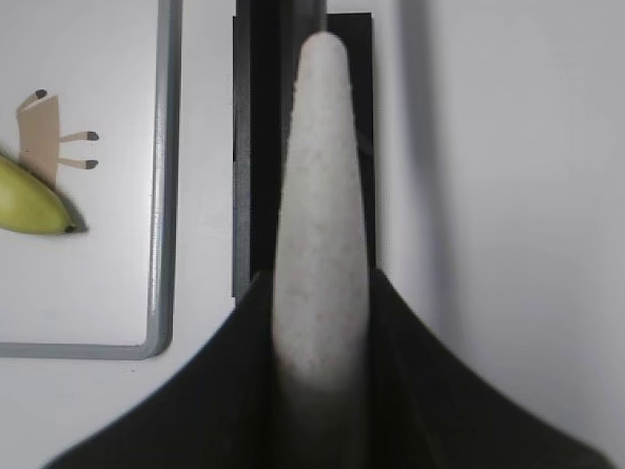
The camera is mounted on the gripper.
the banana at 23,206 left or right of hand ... left
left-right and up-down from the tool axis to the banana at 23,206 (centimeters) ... left 14.7, down 3.7
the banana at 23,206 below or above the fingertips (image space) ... above
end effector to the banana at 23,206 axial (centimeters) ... 14.3
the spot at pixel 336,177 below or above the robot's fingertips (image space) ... above
